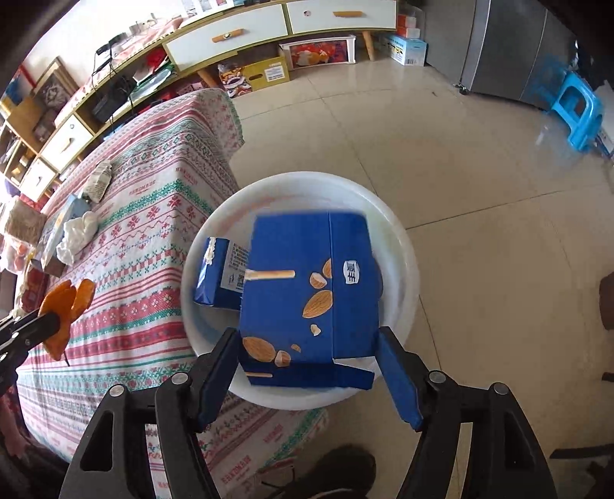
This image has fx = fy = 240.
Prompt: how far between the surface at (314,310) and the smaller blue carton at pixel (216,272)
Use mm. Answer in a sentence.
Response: The real-world distance between the surface at (314,310) and the smaller blue carton at pixel (216,272) is approximately 105 mm.

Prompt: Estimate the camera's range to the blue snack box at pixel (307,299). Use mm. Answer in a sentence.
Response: Looking through the camera, the blue snack box at pixel (307,299) is about 111 mm away.

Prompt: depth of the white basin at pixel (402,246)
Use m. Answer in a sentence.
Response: From the lens, the white basin at pixel (402,246) is about 0.156 m away.

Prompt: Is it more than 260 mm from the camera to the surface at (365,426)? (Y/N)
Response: Y.

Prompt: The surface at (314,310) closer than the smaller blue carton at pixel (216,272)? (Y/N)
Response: Y.

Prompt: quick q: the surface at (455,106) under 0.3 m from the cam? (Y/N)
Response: N.

